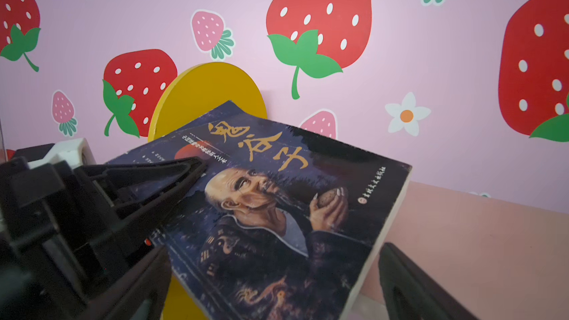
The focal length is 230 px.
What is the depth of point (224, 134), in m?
0.23
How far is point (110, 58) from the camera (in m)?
0.47
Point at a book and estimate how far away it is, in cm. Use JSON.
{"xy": [272, 235], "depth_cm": 13.3}
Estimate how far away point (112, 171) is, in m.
0.15
